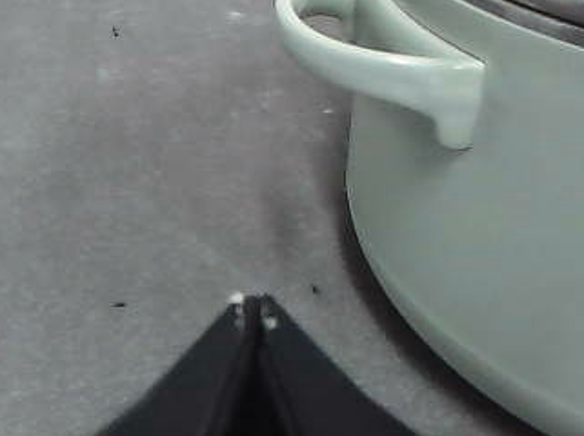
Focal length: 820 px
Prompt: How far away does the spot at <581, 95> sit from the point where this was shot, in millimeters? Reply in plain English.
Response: Looking through the camera, the spot at <581, 95> is about 184 mm away.

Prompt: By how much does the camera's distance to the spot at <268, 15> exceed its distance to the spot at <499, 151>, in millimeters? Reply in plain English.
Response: From the viewpoint, the spot at <268, 15> is farther than the spot at <499, 151> by approximately 315 mm.

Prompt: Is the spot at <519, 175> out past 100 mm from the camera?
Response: Yes.

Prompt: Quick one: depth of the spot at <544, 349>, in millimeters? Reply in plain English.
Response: The depth of the spot at <544, 349> is 225 mm.

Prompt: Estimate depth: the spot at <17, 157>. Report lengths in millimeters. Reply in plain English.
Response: From the lens, the spot at <17, 157> is about 390 mm away.

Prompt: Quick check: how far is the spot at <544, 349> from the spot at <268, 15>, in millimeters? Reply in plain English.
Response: The spot at <544, 349> and the spot at <268, 15> sit about 349 mm from each other.

